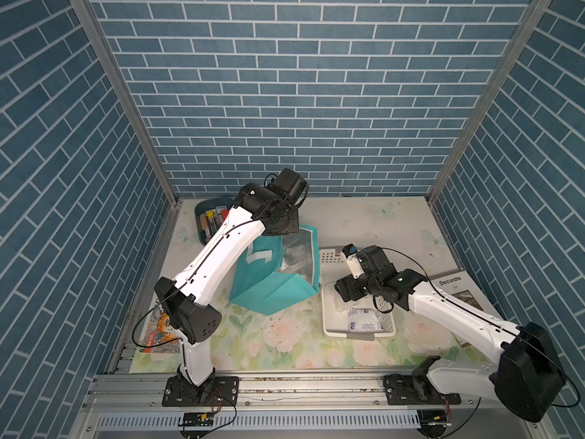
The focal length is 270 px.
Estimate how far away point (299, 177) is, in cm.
58.4
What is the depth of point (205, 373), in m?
0.631
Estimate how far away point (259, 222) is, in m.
0.495
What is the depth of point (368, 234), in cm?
110.8
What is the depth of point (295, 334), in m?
0.856
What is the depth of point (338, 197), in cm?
128.1
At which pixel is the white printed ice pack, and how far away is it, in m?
(359, 320), 0.855 m
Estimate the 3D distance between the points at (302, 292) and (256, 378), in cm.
29.0
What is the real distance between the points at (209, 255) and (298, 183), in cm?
24.1
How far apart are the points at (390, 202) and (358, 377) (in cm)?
74.7
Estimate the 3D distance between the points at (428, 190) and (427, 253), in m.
0.348
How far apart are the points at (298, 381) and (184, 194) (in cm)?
91.6
